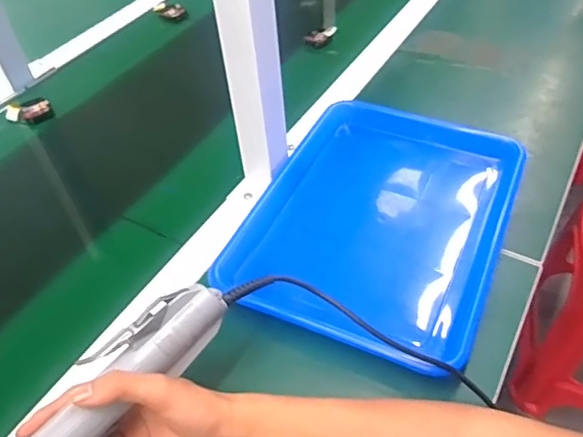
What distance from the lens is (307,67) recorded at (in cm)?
85.3

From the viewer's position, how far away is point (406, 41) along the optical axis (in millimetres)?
821

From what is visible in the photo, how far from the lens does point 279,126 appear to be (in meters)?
0.578

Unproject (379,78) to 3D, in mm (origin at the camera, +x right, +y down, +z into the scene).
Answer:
(127, -200, 761)

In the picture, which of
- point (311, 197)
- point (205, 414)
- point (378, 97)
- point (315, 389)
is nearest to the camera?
point (205, 414)

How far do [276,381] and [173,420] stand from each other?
13.6 centimetres

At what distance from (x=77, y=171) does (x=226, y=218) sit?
1.431 feet

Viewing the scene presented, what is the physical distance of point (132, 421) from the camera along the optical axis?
39.9cm

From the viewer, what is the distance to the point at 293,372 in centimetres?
47.7

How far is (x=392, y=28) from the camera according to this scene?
33.68 inches

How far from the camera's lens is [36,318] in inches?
34.97

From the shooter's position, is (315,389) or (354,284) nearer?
(315,389)

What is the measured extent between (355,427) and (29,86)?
69.9 centimetres

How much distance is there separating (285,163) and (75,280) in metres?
0.547

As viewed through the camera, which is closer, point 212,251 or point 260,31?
point 260,31

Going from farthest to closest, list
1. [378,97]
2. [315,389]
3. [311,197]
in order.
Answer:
[378,97] → [311,197] → [315,389]

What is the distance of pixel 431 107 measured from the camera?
71.9 centimetres

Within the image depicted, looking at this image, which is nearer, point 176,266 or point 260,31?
point 260,31

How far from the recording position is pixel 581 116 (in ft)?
2.280

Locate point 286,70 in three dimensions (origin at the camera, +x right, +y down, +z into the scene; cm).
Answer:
(-0.6, -23.6, 85.2)

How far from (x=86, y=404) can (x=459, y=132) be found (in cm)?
50.3

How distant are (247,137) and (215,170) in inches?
4.32

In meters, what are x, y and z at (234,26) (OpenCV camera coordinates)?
(-0.050, -0.173, 0.485)
